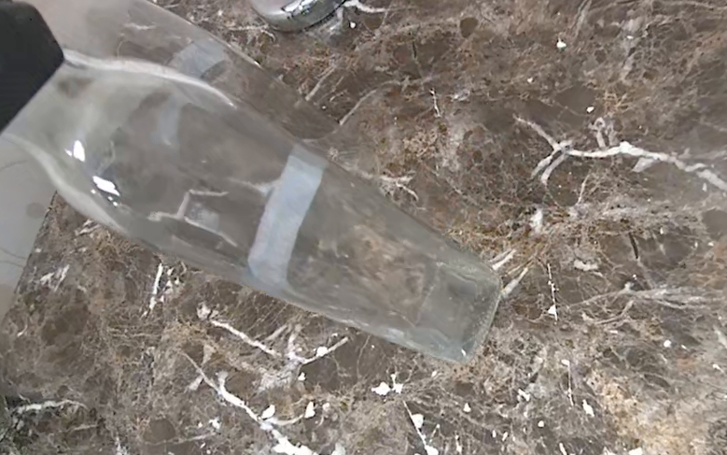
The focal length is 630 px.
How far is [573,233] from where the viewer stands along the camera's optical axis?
0.371 meters

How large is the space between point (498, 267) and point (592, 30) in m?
0.165

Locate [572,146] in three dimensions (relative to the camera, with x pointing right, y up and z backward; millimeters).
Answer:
(136, 50, -391)

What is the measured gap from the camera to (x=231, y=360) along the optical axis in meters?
0.528

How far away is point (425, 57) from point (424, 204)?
0.117m

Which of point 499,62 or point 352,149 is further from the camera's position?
point 352,149

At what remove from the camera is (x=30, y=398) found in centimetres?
68.6

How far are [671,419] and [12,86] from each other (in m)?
0.297

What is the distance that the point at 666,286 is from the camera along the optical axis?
322 millimetres

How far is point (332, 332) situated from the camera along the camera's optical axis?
0.471m

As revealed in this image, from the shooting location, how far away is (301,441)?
1.500 ft

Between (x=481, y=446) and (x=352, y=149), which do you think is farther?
(x=352, y=149)

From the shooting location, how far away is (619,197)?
359mm

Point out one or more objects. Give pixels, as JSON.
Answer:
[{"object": "pale band", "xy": [283, 208]}]

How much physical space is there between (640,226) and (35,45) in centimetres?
28.9

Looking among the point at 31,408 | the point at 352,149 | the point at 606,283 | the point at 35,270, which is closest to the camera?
the point at 606,283

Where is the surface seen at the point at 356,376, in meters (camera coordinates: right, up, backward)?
(-0.001, -0.096, -0.444)

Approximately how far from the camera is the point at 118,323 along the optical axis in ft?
2.092
